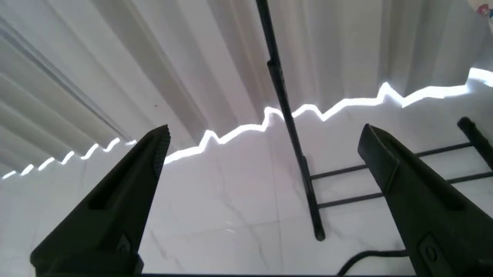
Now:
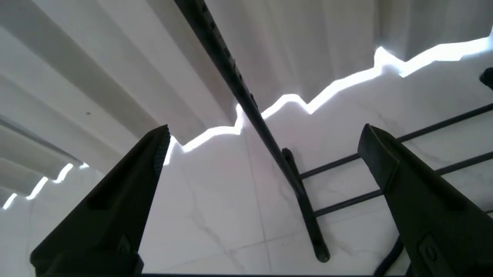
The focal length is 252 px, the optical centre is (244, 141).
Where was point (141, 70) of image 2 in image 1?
[202, 79]
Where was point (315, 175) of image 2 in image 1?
[322, 178]
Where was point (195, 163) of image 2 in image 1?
[226, 155]
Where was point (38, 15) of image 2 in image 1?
[144, 35]
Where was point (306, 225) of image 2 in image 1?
[310, 213]
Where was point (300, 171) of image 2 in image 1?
[311, 174]
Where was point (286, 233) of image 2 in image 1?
[294, 217]
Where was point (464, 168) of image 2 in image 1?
hidden
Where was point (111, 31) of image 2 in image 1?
[190, 50]
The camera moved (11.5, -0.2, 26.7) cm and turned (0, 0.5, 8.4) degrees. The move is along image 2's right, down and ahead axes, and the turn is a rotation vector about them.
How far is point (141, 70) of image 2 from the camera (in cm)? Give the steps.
Match in image 1: (202, 79)
Lens distortion: small
Without the rotation = (202, 79) rotated by (0, -0.5, -8.4) degrees = (191, 86)
Shift in x = 191 − 141 = 50 px
Pixels from centre = 191 − 244 = -53 px
Depth = (focal length × move right − pixels from centre × move ahead) ÷ shift = (252 × 11.5 − (-53) × 26.7) ÷ 50 = (2898 − (-1415.1)) ÷ 50 = 4313.1 ÷ 50 = 86.3 cm
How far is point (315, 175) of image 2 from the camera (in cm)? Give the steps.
Match in image 1: (322, 178)
Lens distortion: small
Without the rotation = (322, 178) rotated by (0, -0.5, -8.4) degrees = (324, 166)
Shift in x = 324 − 315 = 9 px, too small to triangulate
Estimated depth ≈ 86.7 cm
